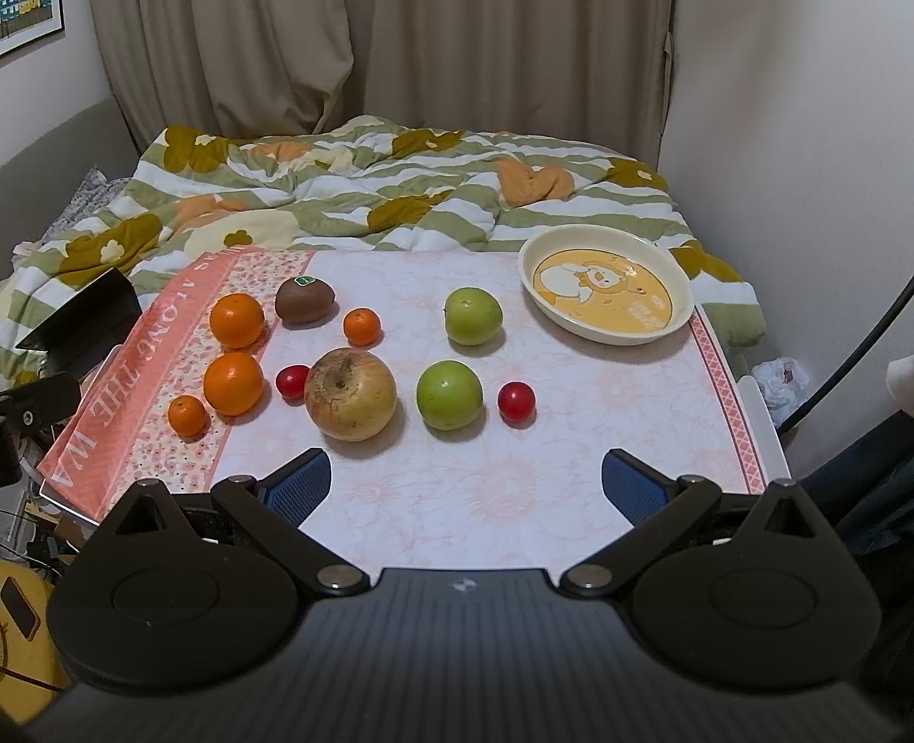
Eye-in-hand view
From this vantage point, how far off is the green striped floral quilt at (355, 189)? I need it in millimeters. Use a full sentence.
The green striped floral quilt at (355, 189) has a depth from the camera of 972 mm.
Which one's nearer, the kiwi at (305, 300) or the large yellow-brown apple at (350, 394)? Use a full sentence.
In this photo, of the kiwi at (305, 300) and the large yellow-brown apple at (350, 394), the one closer to the camera is the large yellow-brown apple.
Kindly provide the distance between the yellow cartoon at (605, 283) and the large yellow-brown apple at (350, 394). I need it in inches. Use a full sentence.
distance from the yellow cartoon at (605, 283) to the large yellow-brown apple at (350, 394) is roughly 12 in
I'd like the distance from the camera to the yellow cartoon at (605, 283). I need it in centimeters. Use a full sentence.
From where the picture was taken, the yellow cartoon at (605, 283) is about 47 cm away.
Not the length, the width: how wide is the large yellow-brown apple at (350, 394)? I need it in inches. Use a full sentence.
A gripper closing on the large yellow-brown apple at (350, 394) needs an opening of about 3 in.
